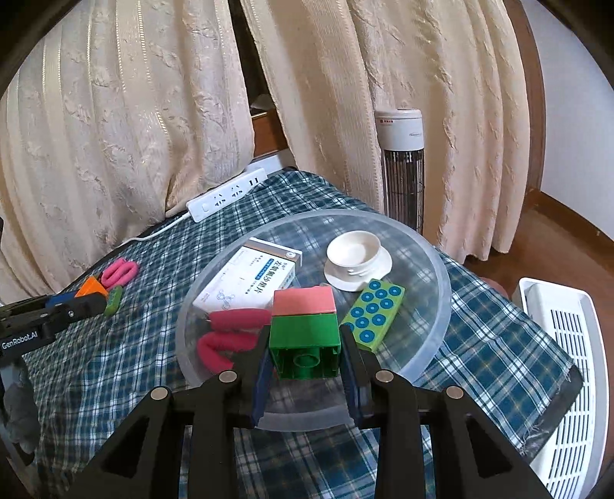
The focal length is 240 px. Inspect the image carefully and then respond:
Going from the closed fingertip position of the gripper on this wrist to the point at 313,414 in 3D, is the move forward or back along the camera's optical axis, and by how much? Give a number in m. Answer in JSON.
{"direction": "back", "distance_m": 0.028}

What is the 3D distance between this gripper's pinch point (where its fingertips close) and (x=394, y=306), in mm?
72

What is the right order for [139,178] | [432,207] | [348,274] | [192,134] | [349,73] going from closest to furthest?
1. [348,274]
2. [349,73]
3. [139,178]
4. [192,134]
5. [432,207]

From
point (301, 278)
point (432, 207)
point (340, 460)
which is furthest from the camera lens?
point (432, 207)

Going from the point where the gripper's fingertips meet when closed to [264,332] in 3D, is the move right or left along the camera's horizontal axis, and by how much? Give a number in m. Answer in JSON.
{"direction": "left", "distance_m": 0.022}

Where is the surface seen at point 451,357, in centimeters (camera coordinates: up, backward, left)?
(-6.0, -13.3, -9.7)

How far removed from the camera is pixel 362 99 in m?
0.374

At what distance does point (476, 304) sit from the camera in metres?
0.156

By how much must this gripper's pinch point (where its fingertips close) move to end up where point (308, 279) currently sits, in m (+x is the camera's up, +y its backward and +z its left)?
(0.027, -0.103, 0.001)

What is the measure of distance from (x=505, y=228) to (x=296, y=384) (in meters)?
1.354

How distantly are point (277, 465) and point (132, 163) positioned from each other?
545mm

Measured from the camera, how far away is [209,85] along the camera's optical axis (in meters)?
0.300

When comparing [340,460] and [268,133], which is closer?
[340,460]

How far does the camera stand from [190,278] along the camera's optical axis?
0.935 ft

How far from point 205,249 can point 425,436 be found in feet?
1.147

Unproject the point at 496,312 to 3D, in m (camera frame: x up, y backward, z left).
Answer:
(-0.034, -0.144, -0.152)

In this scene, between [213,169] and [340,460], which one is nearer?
[340,460]

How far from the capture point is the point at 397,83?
51.6cm

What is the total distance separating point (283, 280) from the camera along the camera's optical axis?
21.1cm

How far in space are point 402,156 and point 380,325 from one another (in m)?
0.487

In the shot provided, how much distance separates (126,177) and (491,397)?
24.68 inches

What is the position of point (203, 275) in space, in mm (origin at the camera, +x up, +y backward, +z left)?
(-6, -228, 109)

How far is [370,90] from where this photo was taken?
0.443 meters

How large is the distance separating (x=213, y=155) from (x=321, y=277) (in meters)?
0.327

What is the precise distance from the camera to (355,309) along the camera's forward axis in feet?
0.563

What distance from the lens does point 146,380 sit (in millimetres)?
172

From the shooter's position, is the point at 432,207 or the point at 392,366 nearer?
the point at 392,366
